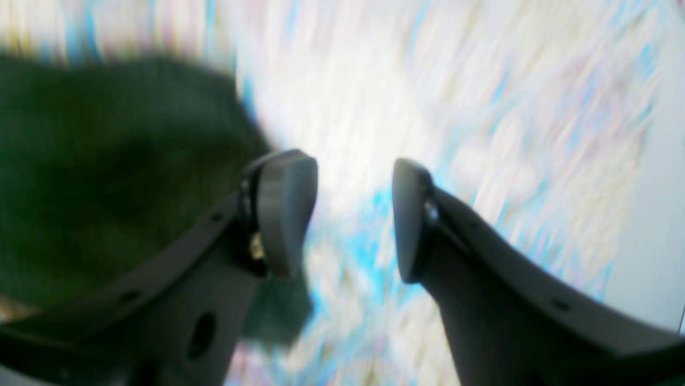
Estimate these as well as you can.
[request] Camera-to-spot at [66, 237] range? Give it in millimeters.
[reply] It's roughly 179 mm from the lens.
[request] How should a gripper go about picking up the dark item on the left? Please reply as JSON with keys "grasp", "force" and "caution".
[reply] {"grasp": "pinch a fold or loose edge between the two fingers", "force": "gentle but firm enough that it does not slip", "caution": "lift slowly and avoid catching the patterned surface underneath"}
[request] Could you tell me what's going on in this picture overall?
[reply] Two dark gripper fingers reach in from the bottom of a blurry view. A dark green or blackish piece of what looks like cloth lies on the left, over a pale surface patterned with blue, pink and yellow. A plain greyish area runs along the right side.
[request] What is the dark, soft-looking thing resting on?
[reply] A pale, multicoloured patterned surface.
